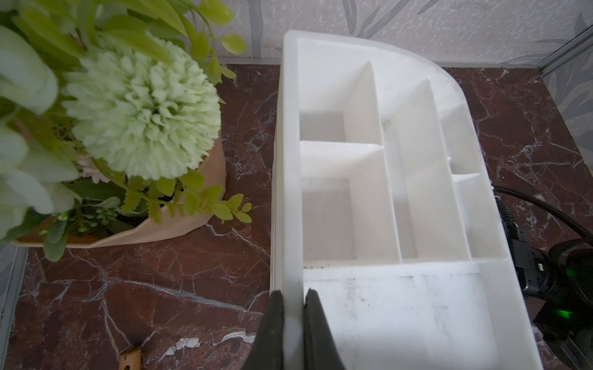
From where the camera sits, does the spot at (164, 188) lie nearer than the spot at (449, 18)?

Yes.

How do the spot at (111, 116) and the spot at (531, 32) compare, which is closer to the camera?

spot at (111, 116)

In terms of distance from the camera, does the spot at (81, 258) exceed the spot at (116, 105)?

Yes.

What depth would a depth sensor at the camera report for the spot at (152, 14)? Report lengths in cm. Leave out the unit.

7.4

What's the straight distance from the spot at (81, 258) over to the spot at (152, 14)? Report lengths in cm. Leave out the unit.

38.6

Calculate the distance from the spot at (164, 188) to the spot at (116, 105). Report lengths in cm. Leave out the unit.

5.4

